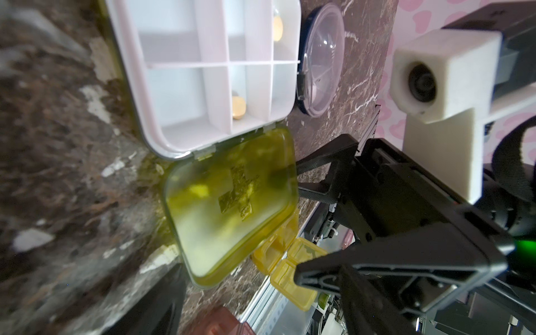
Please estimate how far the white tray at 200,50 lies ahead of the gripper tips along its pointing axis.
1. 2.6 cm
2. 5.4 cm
1.
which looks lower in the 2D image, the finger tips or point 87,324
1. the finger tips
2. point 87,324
2.
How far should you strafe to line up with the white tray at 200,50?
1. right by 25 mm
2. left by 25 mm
2.
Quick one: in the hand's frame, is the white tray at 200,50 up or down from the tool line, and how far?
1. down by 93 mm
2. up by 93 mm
2.
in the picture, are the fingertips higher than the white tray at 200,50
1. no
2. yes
1.
